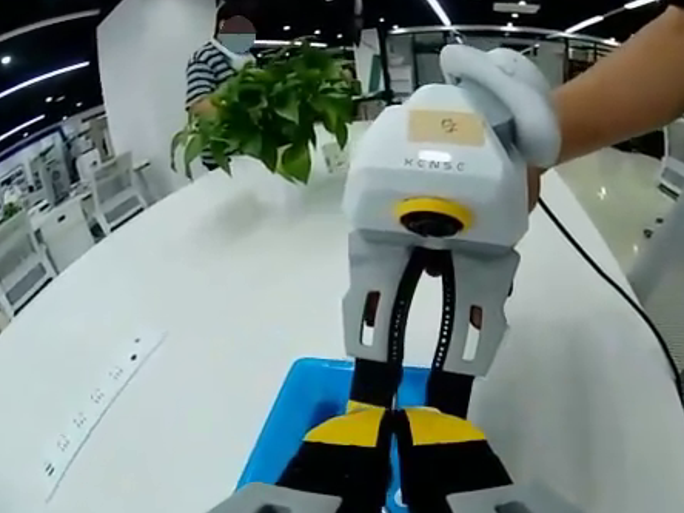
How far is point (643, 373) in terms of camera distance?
187mm

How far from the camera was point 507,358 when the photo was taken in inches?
10.10

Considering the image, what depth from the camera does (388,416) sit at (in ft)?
0.351

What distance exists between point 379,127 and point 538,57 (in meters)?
6.331

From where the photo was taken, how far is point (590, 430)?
169 millimetres

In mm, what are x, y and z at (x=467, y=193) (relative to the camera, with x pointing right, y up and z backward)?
(38, 20, -94)

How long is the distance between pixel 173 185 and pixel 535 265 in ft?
9.780

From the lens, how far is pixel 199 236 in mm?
628

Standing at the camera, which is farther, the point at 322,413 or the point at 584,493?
the point at 322,413

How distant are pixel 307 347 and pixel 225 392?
0.096 m

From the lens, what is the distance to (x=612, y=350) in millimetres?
223

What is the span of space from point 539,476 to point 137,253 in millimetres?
773

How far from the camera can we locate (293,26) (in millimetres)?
4317

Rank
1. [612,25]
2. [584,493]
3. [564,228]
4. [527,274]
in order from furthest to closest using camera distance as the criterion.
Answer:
[612,25]
[564,228]
[527,274]
[584,493]

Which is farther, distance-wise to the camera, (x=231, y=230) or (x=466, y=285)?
(x=231, y=230)

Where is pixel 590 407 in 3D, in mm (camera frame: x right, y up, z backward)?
(197, -125, -186)

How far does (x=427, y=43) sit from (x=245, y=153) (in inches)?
237.11

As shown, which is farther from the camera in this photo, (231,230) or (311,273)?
(231,230)

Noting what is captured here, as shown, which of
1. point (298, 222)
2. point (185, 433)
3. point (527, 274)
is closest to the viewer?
point (185, 433)

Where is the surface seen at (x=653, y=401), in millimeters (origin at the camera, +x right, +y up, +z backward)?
(261, -128, -160)

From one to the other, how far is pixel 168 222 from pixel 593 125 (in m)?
0.858

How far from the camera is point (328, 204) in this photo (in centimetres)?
65.0

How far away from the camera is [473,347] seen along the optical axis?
14.0 centimetres
